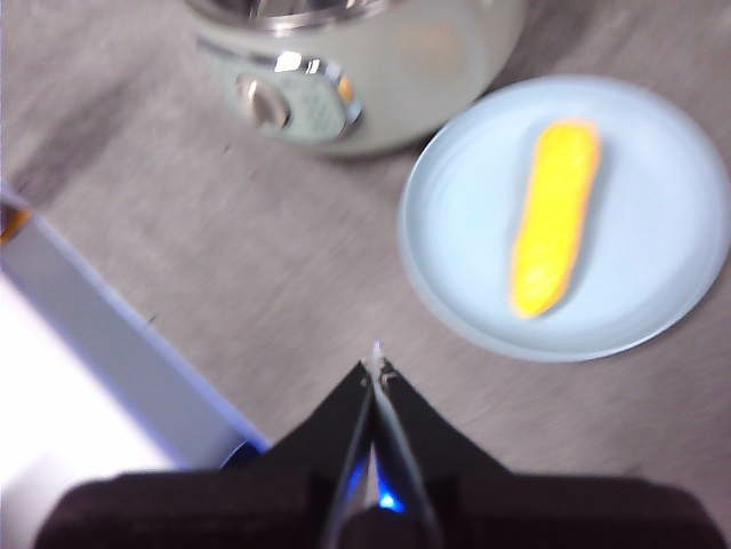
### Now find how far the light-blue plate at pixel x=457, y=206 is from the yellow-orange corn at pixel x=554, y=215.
In the real scene, the yellow-orange corn at pixel x=554, y=215 and the light-blue plate at pixel x=457, y=206 are separated by 7.5 centimetres, point to point.

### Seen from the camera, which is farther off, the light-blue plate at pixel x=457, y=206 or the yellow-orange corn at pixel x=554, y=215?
Between the light-blue plate at pixel x=457, y=206 and the yellow-orange corn at pixel x=554, y=215, the greater distance from the camera belongs to the light-blue plate.

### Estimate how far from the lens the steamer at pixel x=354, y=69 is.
The distance from the camera to the steamer at pixel x=354, y=69 is 31.2 centimetres.

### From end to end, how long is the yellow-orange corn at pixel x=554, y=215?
From one end to the other, the yellow-orange corn at pixel x=554, y=215 is roughly 13.1 centimetres.

